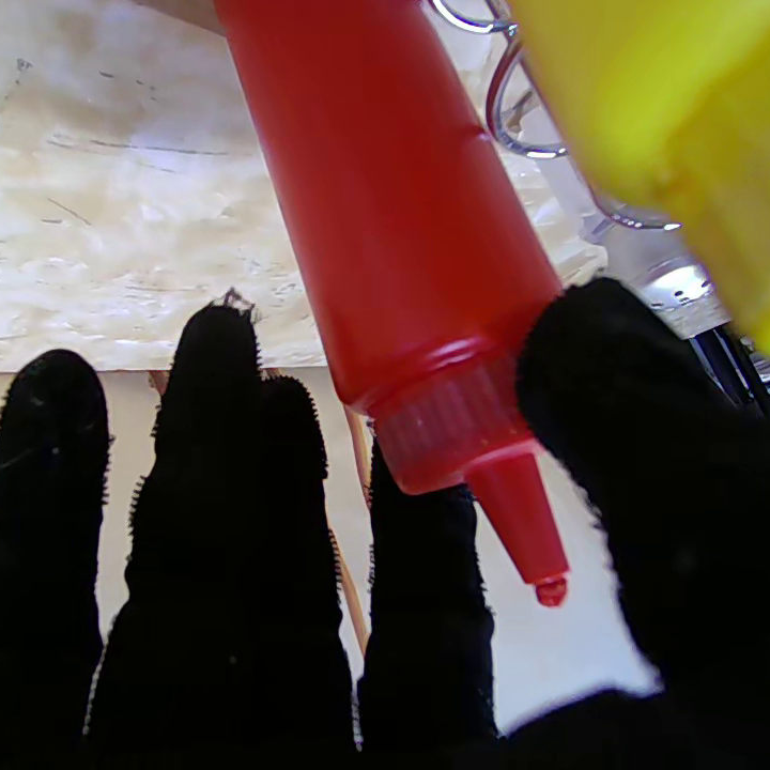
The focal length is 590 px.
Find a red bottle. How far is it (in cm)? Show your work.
Position in the image: (430, 279)
Edge pixels: (318, 324), (545, 253)
Apparent size = sqrt((545 - 318)^2 + (324 - 253)^2) = 238 px
Physical size: about 4.2 cm
Distance = focal length * physical size / apparent size = 590 * 4.2 / 238 = 10.4 cm
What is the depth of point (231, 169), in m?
0.218
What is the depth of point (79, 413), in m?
0.092
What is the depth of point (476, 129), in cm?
10.8
